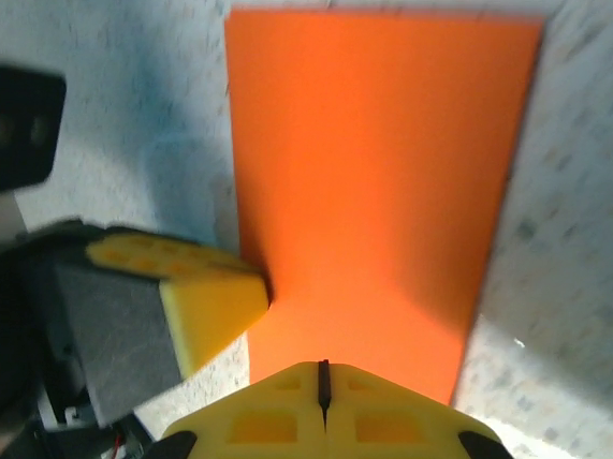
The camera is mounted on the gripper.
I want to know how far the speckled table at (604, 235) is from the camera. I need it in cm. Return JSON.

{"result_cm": 7.1}

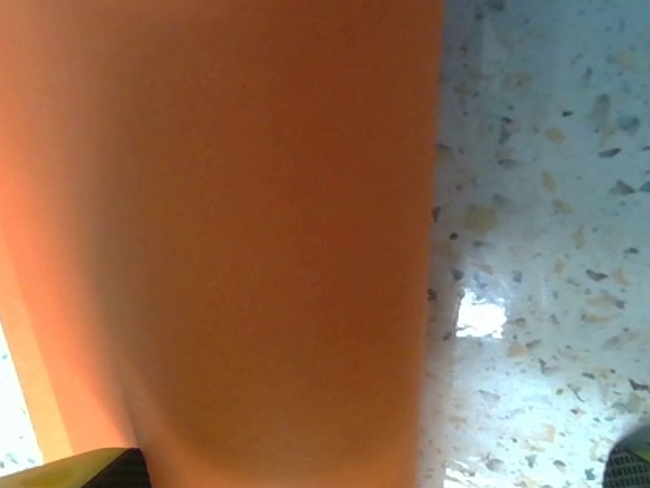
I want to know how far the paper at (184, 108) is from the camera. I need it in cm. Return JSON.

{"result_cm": 7.6}

